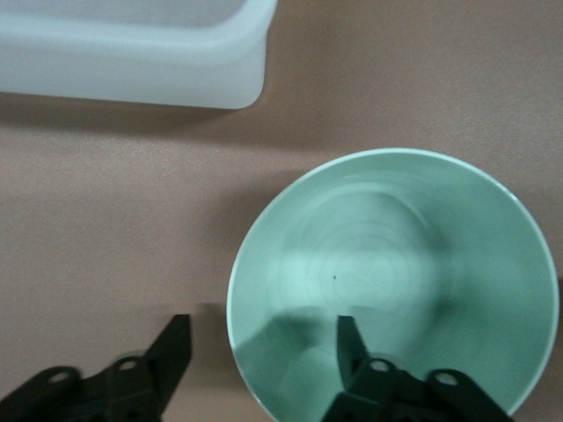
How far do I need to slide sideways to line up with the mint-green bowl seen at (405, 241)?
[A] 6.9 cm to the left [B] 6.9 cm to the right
[B]
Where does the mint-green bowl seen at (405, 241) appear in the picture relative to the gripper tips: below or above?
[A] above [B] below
[A]
